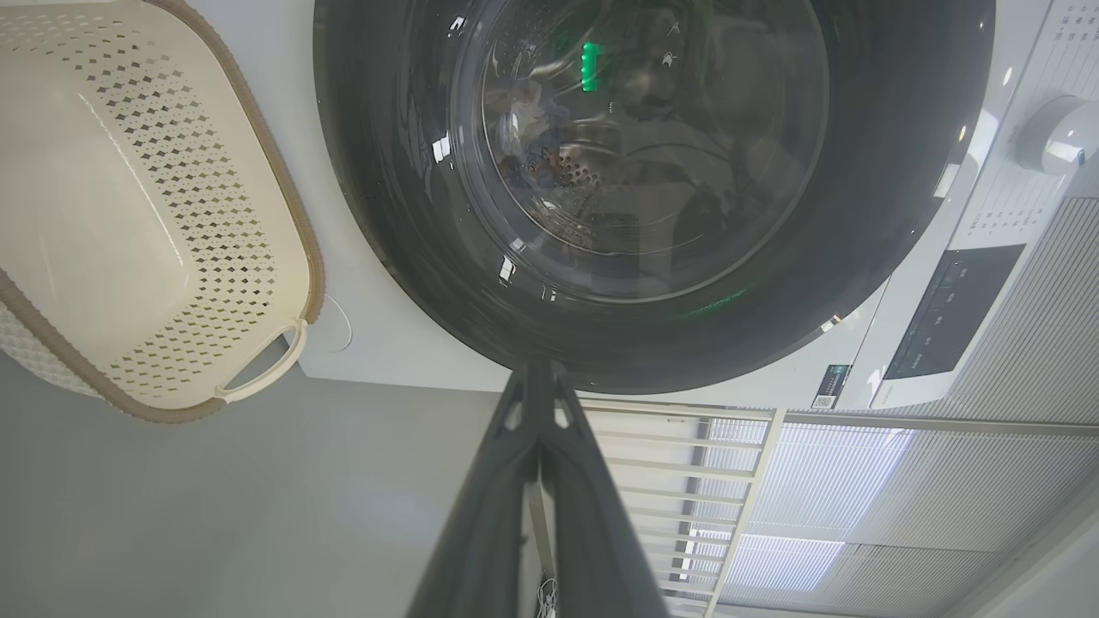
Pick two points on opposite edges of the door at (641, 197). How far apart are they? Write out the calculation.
Physical span ≈ 44.2 cm
Endpoints: (347, 197), (932, 197)
Span in pixels = 932 - 347 = 585 px
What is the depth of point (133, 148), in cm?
36.1
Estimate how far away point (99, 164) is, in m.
0.343
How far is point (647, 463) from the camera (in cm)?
162.6
